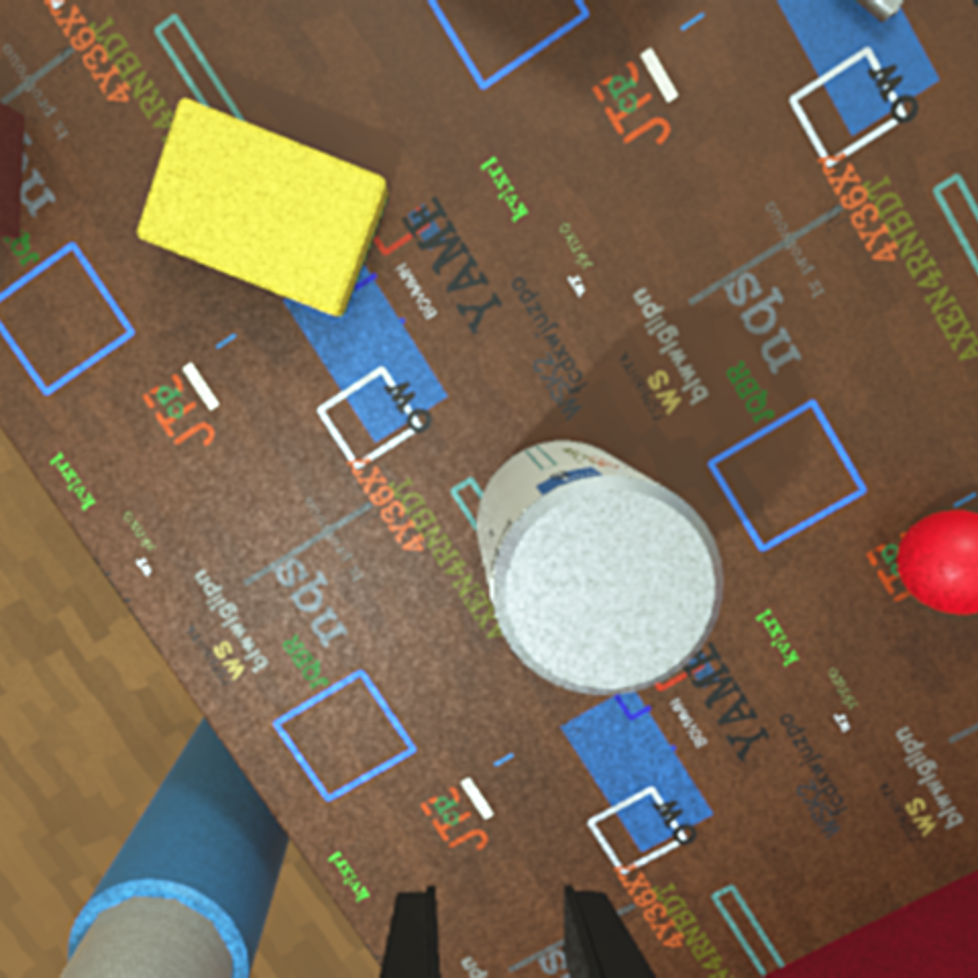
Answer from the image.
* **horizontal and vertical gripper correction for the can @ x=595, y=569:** right 1.9 inches; up 0.1 inches
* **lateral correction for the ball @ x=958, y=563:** right 8.1 inches
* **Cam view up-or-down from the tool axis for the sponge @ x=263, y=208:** up
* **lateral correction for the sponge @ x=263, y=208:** left
